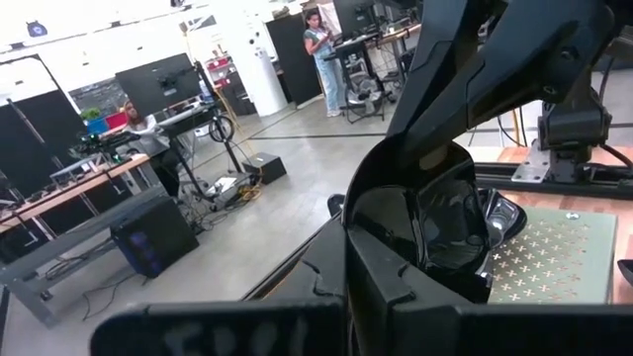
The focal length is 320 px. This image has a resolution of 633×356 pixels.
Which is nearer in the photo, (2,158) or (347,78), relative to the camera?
(2,158)

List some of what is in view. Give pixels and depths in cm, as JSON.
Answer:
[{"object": "mini plate", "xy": [441, 222], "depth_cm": 14.7}]

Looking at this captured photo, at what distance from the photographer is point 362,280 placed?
0.081 meters

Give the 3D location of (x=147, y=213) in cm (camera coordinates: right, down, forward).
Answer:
(-130.5, 24.4, 242.2)

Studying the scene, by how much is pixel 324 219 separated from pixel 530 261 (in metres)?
2.172

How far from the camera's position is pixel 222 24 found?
517.8cm

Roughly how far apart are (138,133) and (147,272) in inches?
46.52

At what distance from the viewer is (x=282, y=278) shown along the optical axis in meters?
0.600

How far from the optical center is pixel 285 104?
19.490 feet

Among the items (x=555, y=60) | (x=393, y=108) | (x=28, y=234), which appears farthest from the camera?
(x=393, y=108)

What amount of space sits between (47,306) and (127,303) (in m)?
0.974

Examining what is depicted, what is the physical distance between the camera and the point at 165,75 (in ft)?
9.336

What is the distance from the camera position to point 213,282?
7.180ft

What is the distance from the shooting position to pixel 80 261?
8.641ft

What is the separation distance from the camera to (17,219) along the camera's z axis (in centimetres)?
217.7

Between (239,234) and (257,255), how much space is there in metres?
0.426

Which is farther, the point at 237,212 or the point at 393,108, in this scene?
the point at 393,108

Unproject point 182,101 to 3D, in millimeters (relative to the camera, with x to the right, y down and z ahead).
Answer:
(-1268, -739, 2954)
